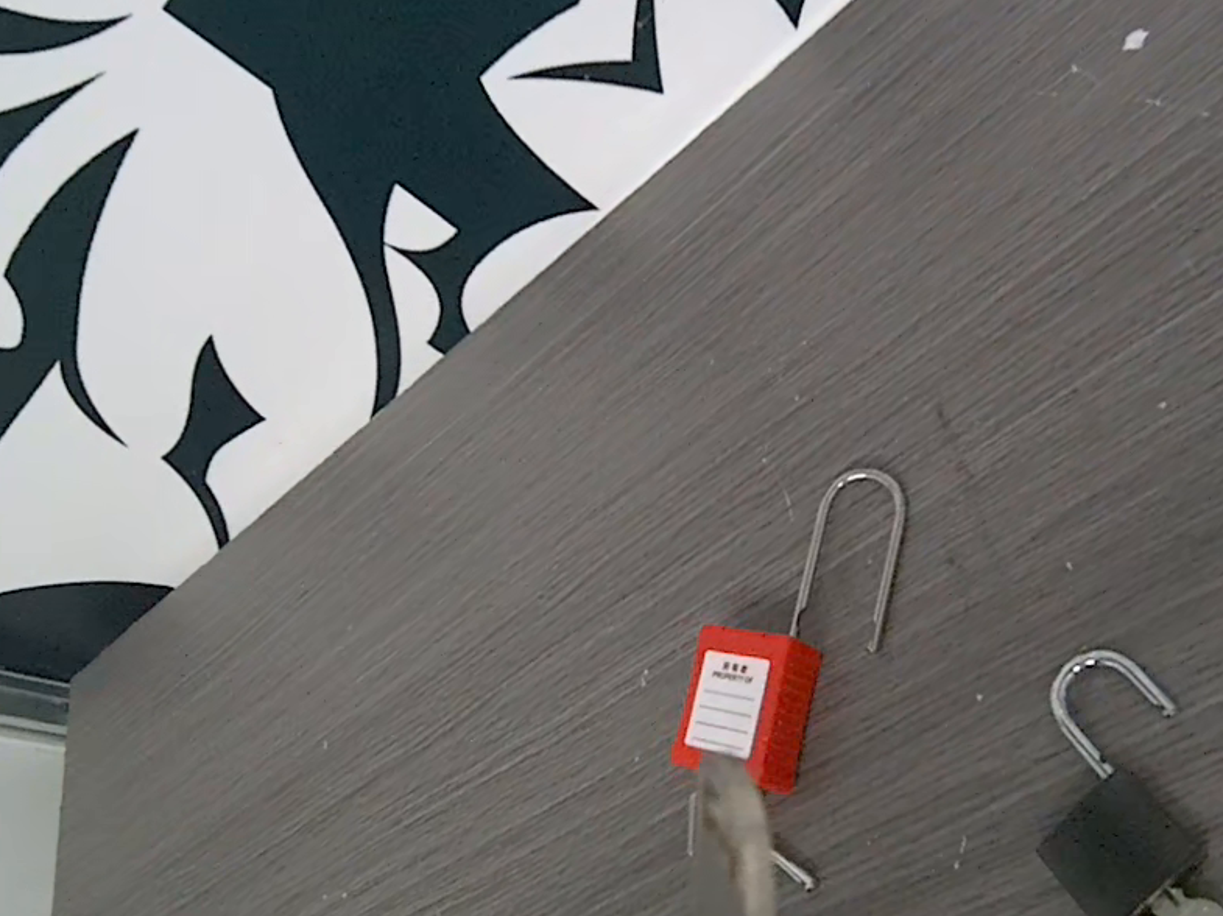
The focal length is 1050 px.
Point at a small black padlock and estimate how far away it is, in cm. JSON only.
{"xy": [1116, 852], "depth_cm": 26.5}
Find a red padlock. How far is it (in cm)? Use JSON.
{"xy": [753, 690], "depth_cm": 33.7}
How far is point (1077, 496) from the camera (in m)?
0.311
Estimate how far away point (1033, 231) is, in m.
0.348
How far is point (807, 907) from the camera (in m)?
0.327
